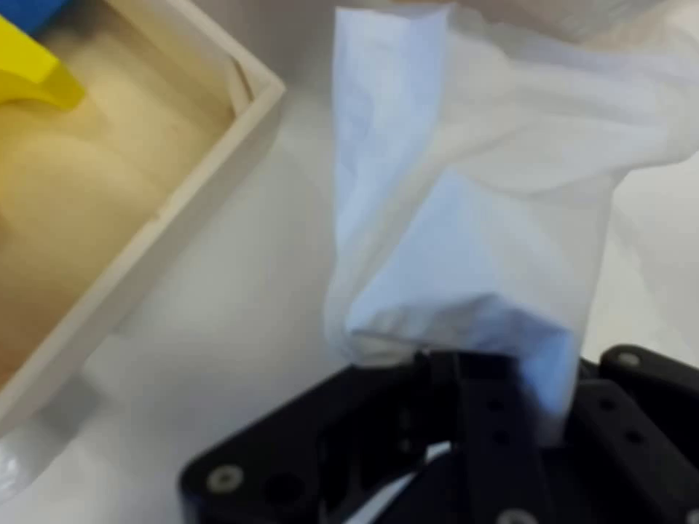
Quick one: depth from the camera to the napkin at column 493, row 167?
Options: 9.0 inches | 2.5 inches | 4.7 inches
4.7 inches
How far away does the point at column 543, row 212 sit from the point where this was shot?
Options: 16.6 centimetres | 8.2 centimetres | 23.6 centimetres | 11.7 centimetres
11.7 centimetres
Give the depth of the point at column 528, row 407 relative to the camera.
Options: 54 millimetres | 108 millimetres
108 millimetres
